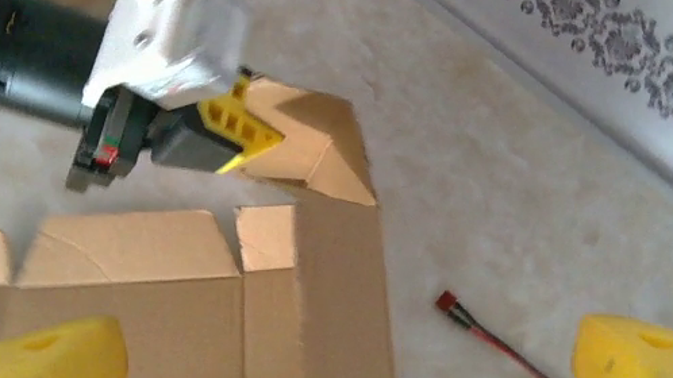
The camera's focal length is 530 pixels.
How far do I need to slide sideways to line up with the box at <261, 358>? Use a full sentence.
Centering the tool tip on the box at <261, 358> calls for a sideways translation of 2.3 inches left.

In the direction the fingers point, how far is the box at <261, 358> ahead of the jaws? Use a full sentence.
The axial distance from the jaws to the box at <261, 358> is 7.7 inches.

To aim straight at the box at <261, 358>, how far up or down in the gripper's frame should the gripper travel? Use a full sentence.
Looking through the wrist camera, the vertical separation between the gripper's forward line and the box at <261, 358> is 8.7 inches down.

